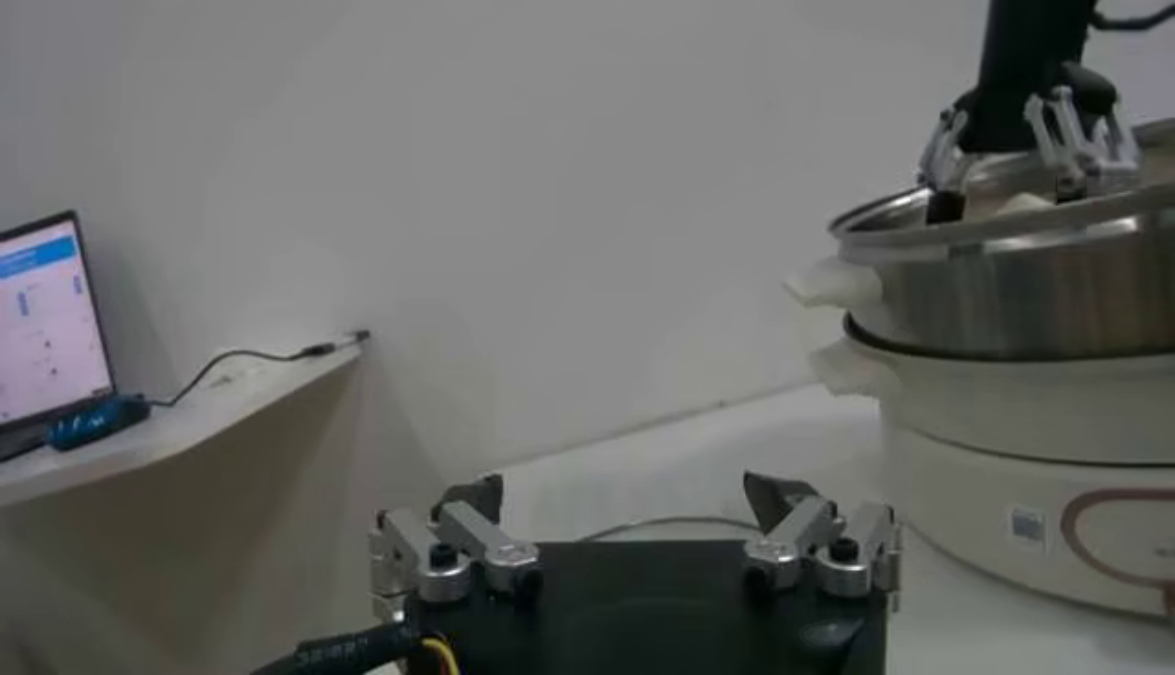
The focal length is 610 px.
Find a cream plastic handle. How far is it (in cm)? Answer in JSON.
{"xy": [834, 285], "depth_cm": 36.5}
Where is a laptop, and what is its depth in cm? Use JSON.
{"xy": [55, 360], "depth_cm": 73.7}
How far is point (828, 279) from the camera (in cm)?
37.0
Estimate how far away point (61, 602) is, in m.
0.886
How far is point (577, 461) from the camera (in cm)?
72.5
